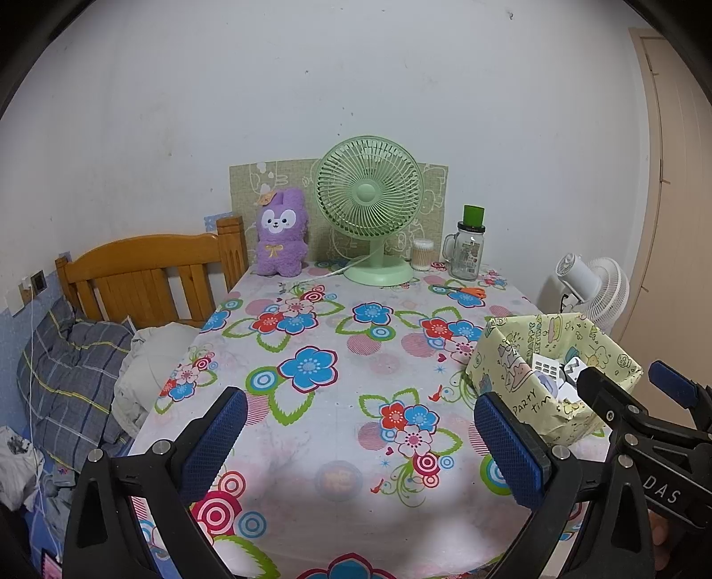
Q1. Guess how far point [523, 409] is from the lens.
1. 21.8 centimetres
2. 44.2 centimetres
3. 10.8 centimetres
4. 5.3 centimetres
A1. 1

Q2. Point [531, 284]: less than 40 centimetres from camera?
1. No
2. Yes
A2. 1

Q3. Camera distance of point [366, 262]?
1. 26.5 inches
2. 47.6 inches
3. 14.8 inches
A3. 1

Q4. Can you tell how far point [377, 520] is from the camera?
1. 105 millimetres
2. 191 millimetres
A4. 2

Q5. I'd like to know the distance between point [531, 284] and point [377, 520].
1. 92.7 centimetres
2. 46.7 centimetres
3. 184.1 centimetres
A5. 1

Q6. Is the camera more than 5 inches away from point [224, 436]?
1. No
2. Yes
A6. 1

